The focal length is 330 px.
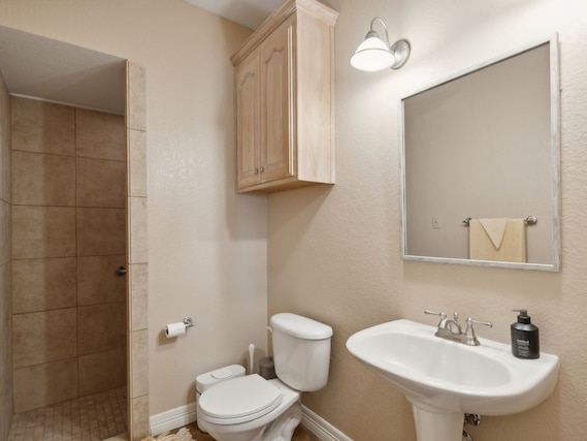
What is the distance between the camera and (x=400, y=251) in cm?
148

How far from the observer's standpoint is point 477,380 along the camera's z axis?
1102mm

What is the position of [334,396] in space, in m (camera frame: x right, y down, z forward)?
(0.24, 1.00, 1.86)

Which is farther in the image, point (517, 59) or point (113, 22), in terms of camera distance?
point (113, 22)

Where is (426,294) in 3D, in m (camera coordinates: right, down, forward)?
(0.57, 0.32, 1.39)

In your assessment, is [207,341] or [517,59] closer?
[517,59]

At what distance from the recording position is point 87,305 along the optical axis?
8.33ft

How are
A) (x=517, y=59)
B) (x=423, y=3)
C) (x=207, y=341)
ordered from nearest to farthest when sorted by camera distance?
(x=517, y=59), (x=423, y=3), (x=207, y=341)

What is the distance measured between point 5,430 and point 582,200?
3059 millimetres

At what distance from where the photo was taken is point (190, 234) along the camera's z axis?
2129 mm

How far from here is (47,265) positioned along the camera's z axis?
240cm

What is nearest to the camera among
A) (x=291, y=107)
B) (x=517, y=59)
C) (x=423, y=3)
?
(x=517, y=59)

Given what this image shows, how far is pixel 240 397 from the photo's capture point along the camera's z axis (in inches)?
65.4

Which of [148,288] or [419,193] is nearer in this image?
[419,193]

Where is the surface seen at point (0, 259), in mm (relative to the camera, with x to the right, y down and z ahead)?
(-1661, 223, 1879)

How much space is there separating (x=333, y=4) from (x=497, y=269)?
1614mm

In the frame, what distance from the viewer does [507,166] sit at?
1.16 m

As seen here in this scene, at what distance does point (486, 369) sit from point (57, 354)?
9.10 feet

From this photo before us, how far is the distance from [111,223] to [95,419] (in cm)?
139

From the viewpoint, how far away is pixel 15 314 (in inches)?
90.4

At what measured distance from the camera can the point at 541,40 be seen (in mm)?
1056

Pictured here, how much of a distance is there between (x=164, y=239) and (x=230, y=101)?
104cm

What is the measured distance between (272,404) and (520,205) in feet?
4.65
